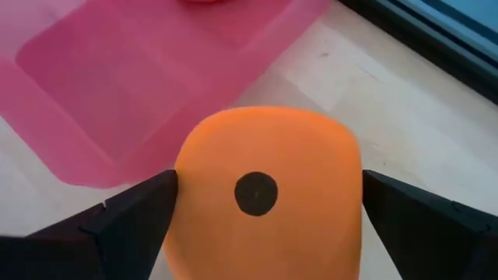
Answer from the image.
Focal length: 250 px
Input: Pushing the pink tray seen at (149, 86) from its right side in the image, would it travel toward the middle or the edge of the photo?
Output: the edge
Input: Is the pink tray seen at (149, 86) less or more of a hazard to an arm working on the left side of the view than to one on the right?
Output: more
